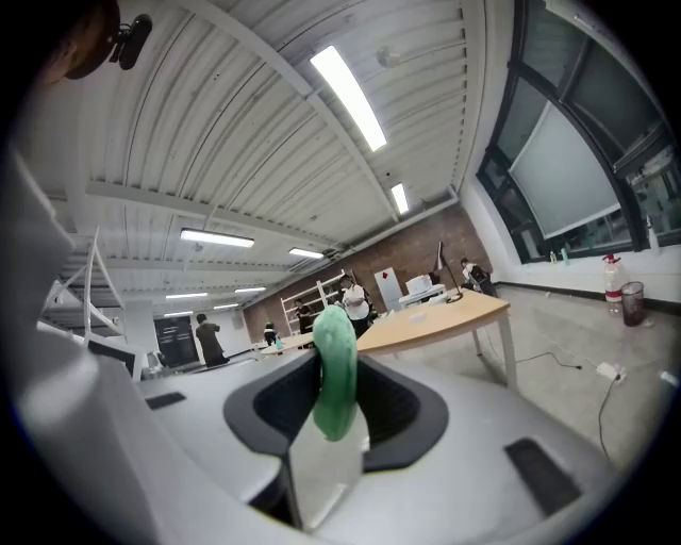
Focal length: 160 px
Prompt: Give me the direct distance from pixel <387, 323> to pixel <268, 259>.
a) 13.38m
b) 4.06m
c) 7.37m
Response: b) 4.06m

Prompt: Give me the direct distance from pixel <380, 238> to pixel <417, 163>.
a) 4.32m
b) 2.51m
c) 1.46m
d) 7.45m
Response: b) 2.51m

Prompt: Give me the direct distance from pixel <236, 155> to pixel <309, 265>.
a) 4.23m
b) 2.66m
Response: a) 4.23m

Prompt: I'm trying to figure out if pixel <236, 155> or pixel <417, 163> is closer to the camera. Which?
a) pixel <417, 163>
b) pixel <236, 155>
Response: b) pixel <236, 155>

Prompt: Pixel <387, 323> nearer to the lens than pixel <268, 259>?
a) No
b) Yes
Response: b) Yes

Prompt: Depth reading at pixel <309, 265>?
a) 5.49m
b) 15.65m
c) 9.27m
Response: a) 5.49m

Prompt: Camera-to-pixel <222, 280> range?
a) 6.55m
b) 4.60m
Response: b) 4.60m

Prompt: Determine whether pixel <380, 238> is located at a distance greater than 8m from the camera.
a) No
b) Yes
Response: a) No

